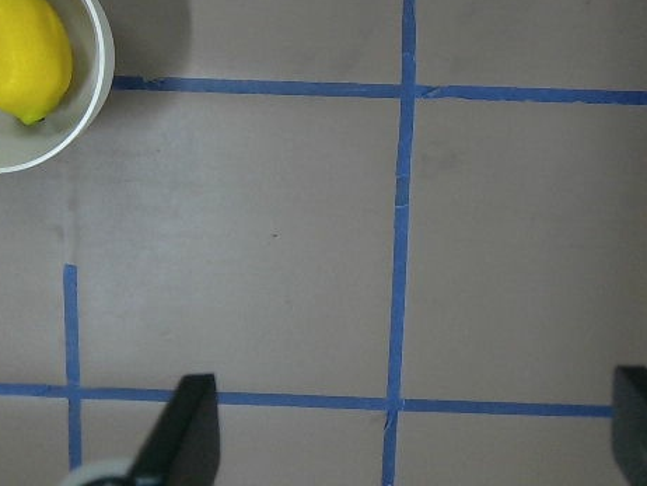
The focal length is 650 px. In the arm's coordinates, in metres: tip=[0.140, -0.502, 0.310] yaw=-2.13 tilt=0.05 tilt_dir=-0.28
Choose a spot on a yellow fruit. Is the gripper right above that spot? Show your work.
Yellow fruit: at (10, 37)
Going straight down, the gripper lands at: (387, 201)
Error right in the picture ≈ -0.239 m
Error up in the picture ≈ 0.120 m
Picture right, in the arm's axes = (cos(yaw), sin(yaw)) = (cos(-2.13), sin(-2.13)) = (-0.531, -0.848)
Picture up, in the arm's axes = (-sin(yaw), cos(yaw)) = (0.848, -0.531)
Move = error right × picture right + error up × picture up = -0.239 × (-0.531, -0.848) + 0.120 × (0.848, -0.531) = (0.229, 0.139) m
Target = tip + move = (0.140, -0.502) + (0.229, 0.139) = (0.369, -0.363) m
Distance to move = √(0.229² + 0.139²) = 0.268 m
Lined up (within 0.02 m)? 0.268 ≥ 0.02, so no
